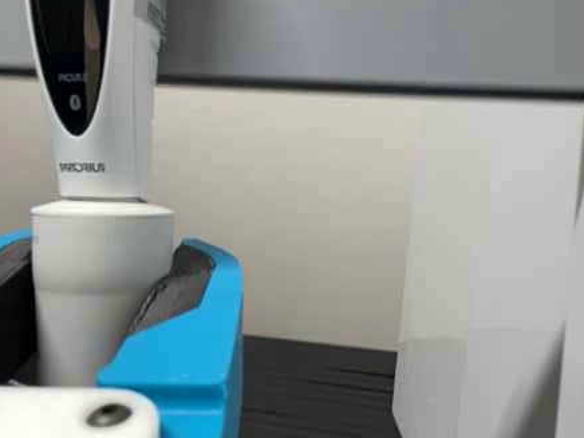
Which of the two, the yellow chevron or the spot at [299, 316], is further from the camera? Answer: I'd need a view that shows the yellow chevron, and this one doesn't.
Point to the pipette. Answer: [90, 30]
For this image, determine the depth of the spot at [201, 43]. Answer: Roughly 17.5cm.
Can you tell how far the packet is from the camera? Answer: I can't spot any packet.
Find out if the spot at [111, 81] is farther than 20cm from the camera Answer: No.
